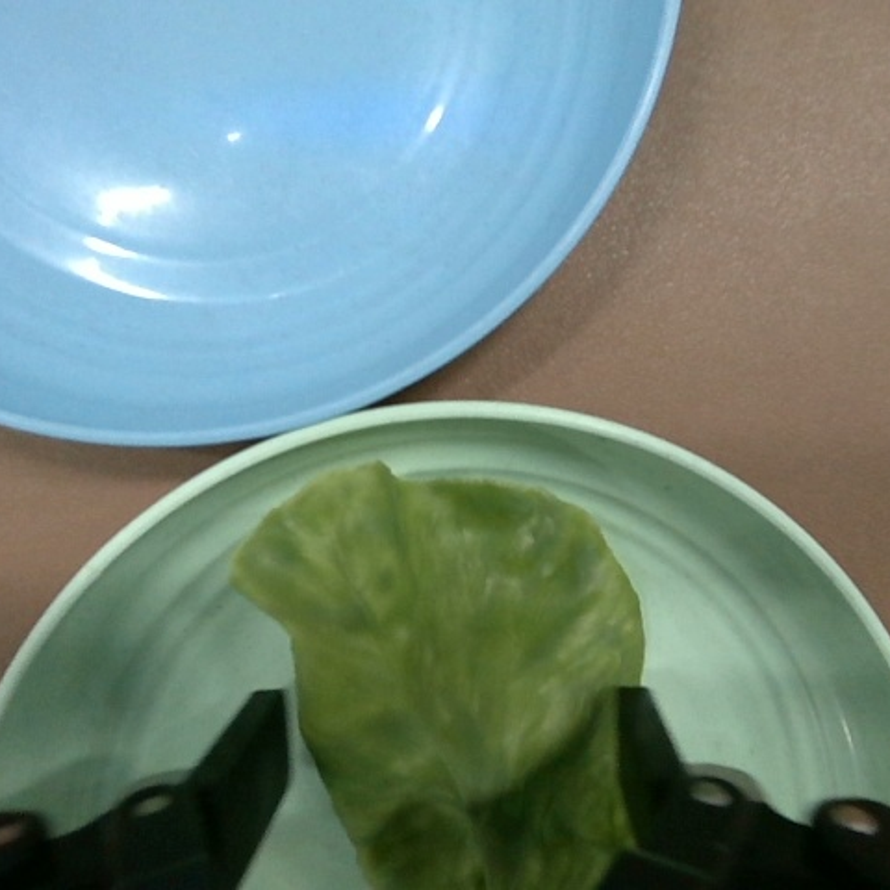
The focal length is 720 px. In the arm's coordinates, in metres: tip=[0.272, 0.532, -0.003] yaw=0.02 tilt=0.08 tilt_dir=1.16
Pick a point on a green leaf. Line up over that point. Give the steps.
Green leaf: at (460, 612)
Where the gripper would land: (452, 709)
Gap right in the picture ≈ 0.003 m
Gap up in the picture ≈ 0.028 m
Picture right, in the arm's axes = (cos(yaw), sin(yaw)) = (cos(0.02), sin(0.02)) = (1.000, 0.020)
Picture up, in the arm's axes = (-sin(yaw), cos(yaw)) = (-0.020, 1.000)
Move = gap right · picture right + gap up · picture up = 0.003 · (1.000, 0.020) + 0.028 · (-0.020, 1.000) = (0.002, 0.028) m
New position = tip + move = (0.272, 0.532) + (0.002, 0.028) = (0.274, 0.560) m
Distance to move = √(0.002² + 0.028²) = 0.028 m
Lined up already (within 0.02 m)? 0.028 ≥ 0.02, so no
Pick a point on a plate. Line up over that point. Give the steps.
Plate: at (195, 223)
Where the gripper would land: (452, 709)
Gap right in the picture ≈ -0.053 m
Gap up in the picture ≈ 0.108 m
Picture right, in the arm's axes = (cos(yaw), sin(yaw)) = (cos(0.02), sin(0.02)) = (1.000, 0.020)
Picture up, in the arm's axes = (-sin(yaw), cos(yaw)) = (-0.020, 1.000)
Move = gap right · picture right + gap up · picture up = -0.053 · (1.000, 0.020) + 0.108 · (-0.020, 1.000) = (-0.055, 0.107) m
New position = tip + move = (0.272, 0.532) + (-0.055, 0.107) = (0.217, 0.639) m
Distance to move = √((-0.055)² + 0.107²) = 0.120 m
Lined up already (within 0.02 m)? 0.120 ≥ 0.02, so no
